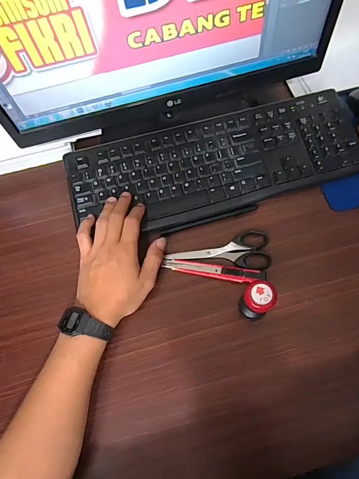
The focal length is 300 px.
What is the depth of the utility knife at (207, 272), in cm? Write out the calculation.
Opposite edges: (162, 263), (266, 279)
Actual size parallel to the image plane ≈ 14.2 cm
Size in the image = √((266 − 162)² + (279 − 263)²) = 105 px
Depth = focal length × actual size ÷ size in the image = 300 × 14.2 ÷ 105 = 40.6 cm
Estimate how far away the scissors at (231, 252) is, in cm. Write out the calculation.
Opposite edges: (165, 256), (269, 266)
Actual size parallel to the image plane ≈ 14.6 cm
Size in the image = √((269 − 165)² + (266 − 256)²) = 104 px
Depth = focal length × actual size ÷ size in the image = 300 × 14.6 ÷ 104 = 42.1 cm
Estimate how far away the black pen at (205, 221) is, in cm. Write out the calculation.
Opposite edges: (160, 234), (258, 206)
Actual size parallel to the image plane ≈ 14.9 cm
Size in the image = √((258 − 160)² + (234 − 206)²) = 102 px
Depth = focal length × actual size ÷ size in the image = 300 × 14.9 ÷ 102 = 43.8 cm
